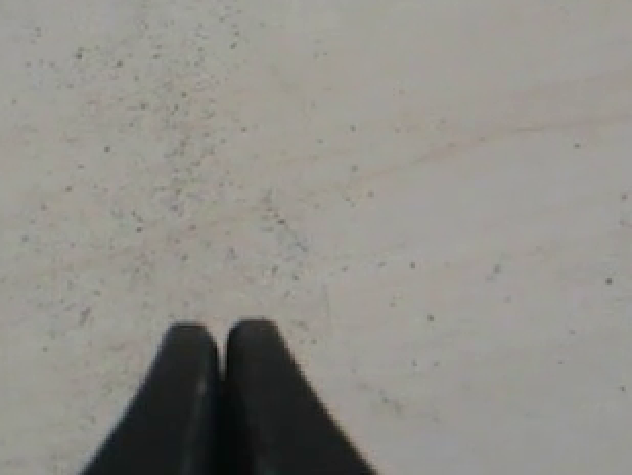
Prompt: How far away from the viewer does the spot at 561,234 sit (inches)?
Response: approximately 7.8 in

Prompt: what depth is the spot at 299,66 at
Use inches.
Response: approximately 8.6 in

Prompt: How far off is the spot at 271,209 from whoever took this picture (inches)?
Response: approximately 8.1 in

